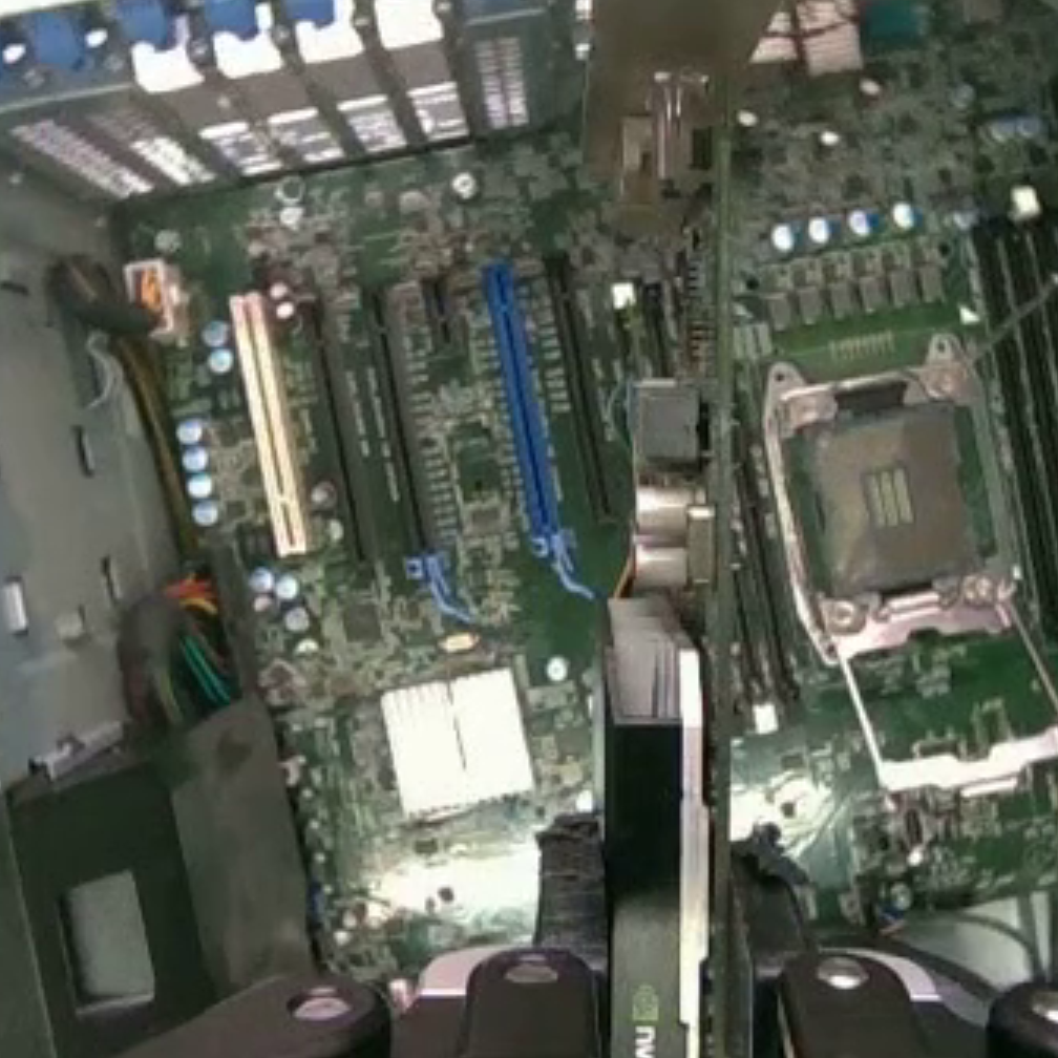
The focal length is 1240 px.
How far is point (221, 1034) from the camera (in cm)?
9.6
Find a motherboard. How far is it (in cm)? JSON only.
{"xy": [407, 344], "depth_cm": 41.4}
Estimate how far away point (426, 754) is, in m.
0.41
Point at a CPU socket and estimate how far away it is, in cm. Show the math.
Pixel: (883, 477)
Edge pixels: (865, 376), (913, 633)
Size in pixels = √((913 − 865)² + (633 − 376)²) = 261 px
Physical size ≈ 8.7 cm
Depth = focal length × physical size / size in pixels = 1240 × 8.7 / 261 = 41.3 cm
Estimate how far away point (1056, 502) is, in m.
0.42
